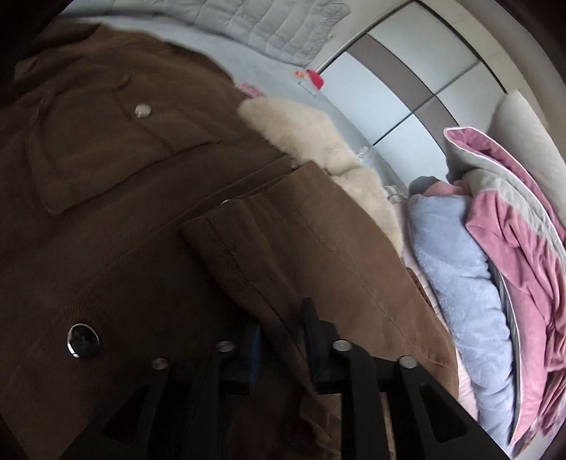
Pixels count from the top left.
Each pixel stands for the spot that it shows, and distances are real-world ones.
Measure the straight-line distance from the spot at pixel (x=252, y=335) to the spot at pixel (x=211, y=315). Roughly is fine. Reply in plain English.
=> Roughly 0.03 m in a straight line.
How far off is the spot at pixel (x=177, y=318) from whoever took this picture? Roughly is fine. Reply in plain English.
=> Maybe 0.09 m.
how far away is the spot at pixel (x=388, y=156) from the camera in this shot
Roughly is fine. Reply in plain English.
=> It's 1.61 m away.
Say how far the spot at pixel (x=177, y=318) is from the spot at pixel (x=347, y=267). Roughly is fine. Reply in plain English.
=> Around 0.11 m, point to point.
